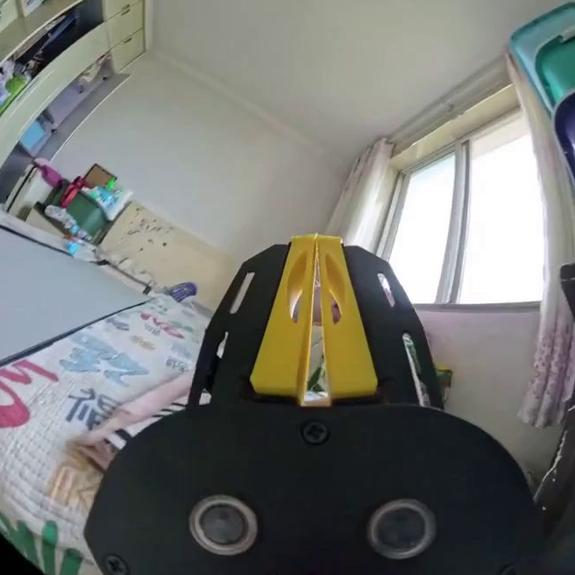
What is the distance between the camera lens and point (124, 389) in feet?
2.018

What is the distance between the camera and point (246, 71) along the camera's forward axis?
9.595ft

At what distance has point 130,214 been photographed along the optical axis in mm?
2984

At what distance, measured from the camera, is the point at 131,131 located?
2.892 m

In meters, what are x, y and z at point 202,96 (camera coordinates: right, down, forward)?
(-1.576, -3.154, 3.322)

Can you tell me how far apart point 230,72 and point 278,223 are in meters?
2.709

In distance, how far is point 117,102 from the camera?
8.905 feet

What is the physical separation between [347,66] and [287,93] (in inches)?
44.74

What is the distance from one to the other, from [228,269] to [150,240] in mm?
1185

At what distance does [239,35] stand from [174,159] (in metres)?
2.120

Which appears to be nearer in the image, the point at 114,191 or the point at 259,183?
the point at 114,191

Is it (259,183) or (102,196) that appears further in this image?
(259,183)

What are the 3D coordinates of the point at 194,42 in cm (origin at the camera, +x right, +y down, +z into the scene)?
(-171.0, -381.8, 260.0)

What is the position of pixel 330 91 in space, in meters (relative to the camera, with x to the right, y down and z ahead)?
(0.559, -2.839, 2.845)

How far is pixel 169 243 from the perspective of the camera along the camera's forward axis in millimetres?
3247

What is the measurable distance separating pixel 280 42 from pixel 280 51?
5.56 inches

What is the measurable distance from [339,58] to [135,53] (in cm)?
364.2

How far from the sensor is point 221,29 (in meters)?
2.311

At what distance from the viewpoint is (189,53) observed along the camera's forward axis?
9.285 ft

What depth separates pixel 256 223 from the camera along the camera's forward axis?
3.788 meters
